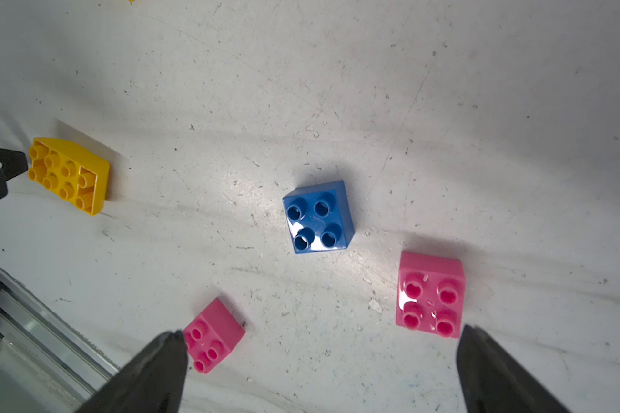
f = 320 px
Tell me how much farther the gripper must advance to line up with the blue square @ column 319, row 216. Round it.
The blue square @ column 319, row 216: 0.08 m.
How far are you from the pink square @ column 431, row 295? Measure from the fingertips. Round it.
0.09 m, roughly.
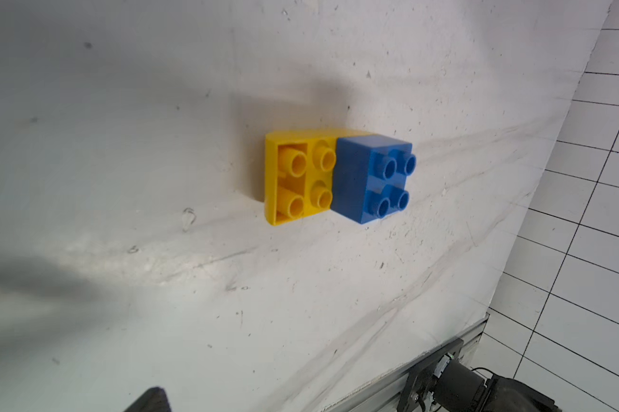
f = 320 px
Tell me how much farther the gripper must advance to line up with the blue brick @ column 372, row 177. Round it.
The blue brick @ column 372, row 177: 0.07 m.
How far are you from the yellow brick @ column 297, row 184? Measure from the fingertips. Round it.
0.07 m, roughly.
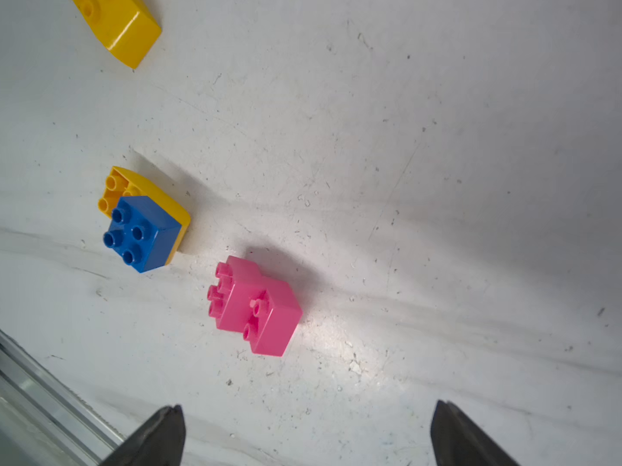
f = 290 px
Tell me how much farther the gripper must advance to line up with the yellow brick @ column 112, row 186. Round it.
The yellow brick @ column 112, row 186: 0.13 m.
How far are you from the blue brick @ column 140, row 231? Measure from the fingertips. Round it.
0.14 m, roughly.
